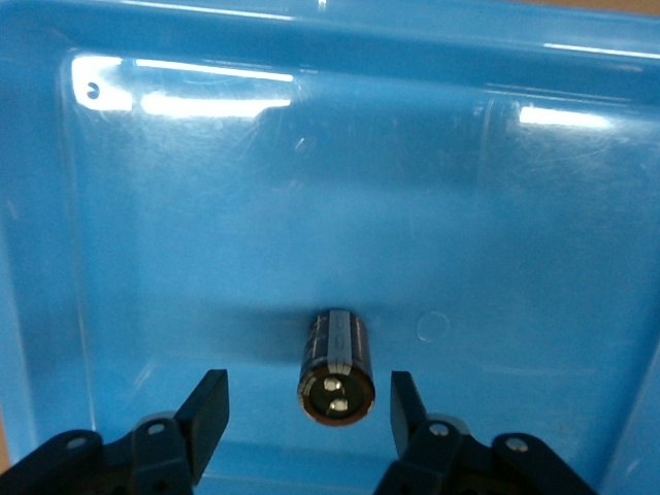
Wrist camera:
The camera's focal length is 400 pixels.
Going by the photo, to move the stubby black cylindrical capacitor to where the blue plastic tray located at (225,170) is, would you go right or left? Left.
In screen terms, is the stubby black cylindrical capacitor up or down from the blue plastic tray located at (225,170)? Down.
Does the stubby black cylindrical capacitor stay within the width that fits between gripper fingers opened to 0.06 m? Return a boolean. True
